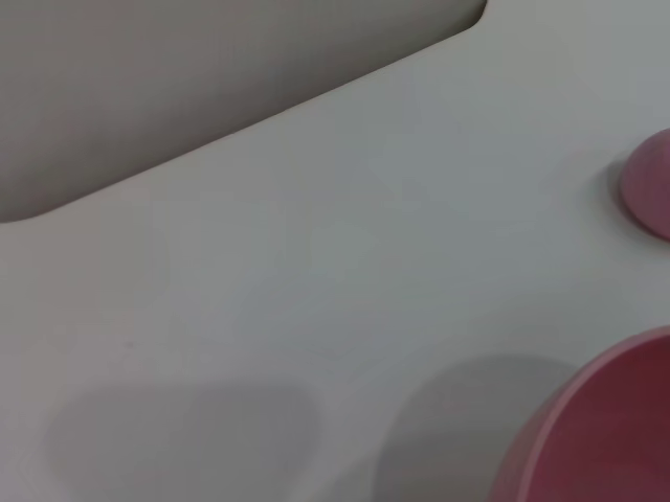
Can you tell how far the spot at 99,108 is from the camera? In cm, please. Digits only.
32.2

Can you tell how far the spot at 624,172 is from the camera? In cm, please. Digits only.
35.2

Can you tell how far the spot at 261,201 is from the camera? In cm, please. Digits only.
33.3

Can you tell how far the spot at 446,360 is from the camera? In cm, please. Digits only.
28.8

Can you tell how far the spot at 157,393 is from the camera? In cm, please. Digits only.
26.8

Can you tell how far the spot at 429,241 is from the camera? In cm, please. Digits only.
32.7

